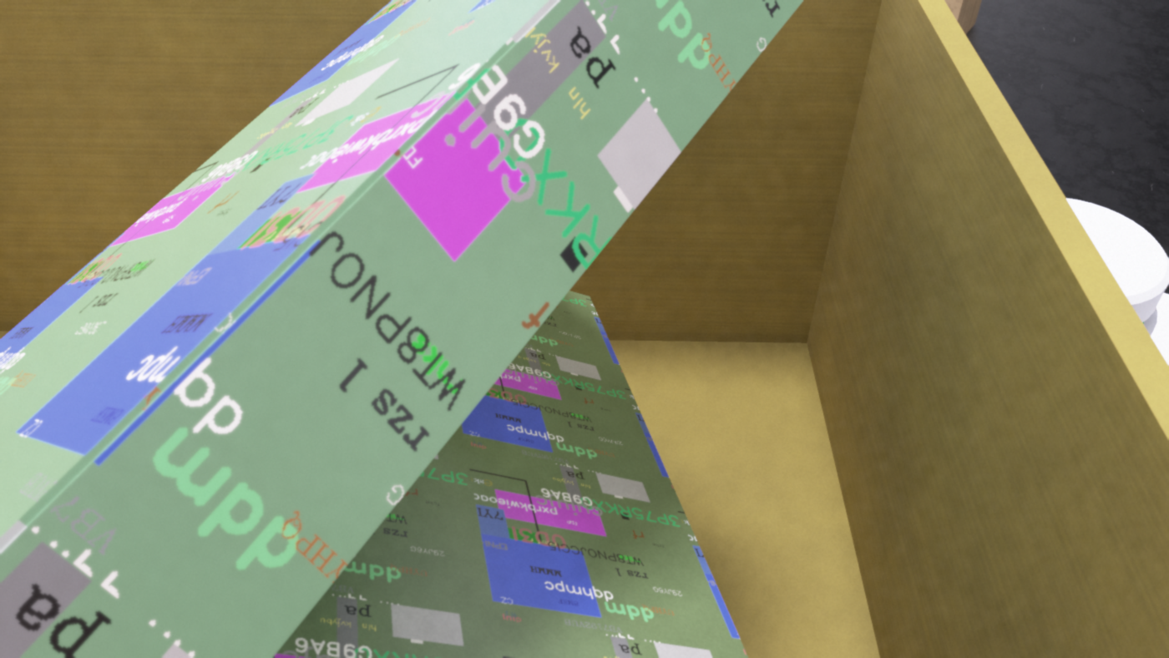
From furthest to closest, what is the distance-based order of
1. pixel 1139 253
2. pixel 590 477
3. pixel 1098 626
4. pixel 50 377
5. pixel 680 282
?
pixel 680 282 → pixel 1139 253 → pixel 590 477 → pixel 1098 626 → pixel 50 377

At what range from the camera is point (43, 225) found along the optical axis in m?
0.39

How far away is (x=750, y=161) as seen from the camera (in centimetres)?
36.8

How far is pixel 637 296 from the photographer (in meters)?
0.41

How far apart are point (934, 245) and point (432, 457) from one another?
0.596 feet

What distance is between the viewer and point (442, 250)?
0.472 feet

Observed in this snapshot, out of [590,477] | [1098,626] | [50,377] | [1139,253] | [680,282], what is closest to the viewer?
[50,377]

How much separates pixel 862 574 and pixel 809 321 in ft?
0.39

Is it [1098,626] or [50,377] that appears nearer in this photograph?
[50,377]

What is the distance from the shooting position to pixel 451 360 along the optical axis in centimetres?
14.5

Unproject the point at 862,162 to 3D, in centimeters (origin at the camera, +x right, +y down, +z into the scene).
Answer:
(9.6, -5.8, 34.7)

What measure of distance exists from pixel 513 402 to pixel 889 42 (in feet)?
0.55

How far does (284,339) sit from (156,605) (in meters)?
0.04

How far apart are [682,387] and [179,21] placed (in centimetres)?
22.8

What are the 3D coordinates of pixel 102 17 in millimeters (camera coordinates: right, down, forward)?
(-160, -104, 333)

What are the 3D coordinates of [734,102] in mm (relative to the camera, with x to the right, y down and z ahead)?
(53, -80, 352)

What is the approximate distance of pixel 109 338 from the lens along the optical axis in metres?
0.16

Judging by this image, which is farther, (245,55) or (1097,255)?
(245,55)

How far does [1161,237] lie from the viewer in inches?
77.06

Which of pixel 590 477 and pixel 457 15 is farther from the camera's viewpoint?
pixel 590 477

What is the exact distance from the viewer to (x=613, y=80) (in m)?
0.17

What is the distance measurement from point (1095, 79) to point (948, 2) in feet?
1.32

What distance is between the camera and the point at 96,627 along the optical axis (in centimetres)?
11.4
